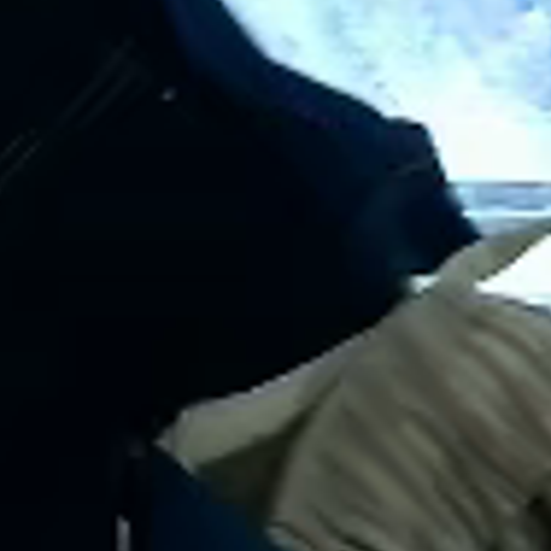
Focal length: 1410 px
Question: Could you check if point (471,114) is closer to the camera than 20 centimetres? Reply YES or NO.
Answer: NO

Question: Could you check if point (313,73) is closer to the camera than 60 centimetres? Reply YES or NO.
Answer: YES

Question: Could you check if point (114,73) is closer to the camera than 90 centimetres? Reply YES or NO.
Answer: YES

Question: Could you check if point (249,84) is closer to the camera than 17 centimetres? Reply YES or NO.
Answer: NO

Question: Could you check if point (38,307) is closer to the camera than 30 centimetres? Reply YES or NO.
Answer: NO

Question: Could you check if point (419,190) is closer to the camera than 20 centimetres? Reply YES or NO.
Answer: NO

